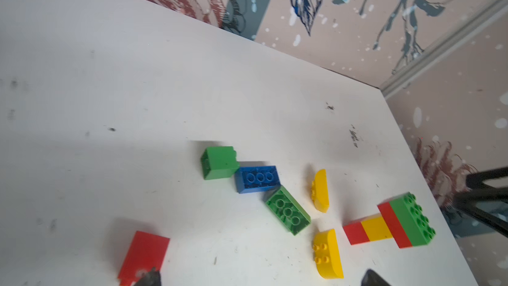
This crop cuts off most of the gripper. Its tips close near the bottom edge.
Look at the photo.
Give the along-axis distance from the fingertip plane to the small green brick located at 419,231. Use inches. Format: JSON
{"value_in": 5.8}

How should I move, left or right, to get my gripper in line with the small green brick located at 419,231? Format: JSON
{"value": "right"}

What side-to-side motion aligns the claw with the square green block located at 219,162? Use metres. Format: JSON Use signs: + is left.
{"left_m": 0.052}

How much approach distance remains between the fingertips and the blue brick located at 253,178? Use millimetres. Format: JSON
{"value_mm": 191}

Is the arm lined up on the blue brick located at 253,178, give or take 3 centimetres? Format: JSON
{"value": false}

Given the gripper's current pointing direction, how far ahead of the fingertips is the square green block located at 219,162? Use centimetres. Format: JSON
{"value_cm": 17.5}

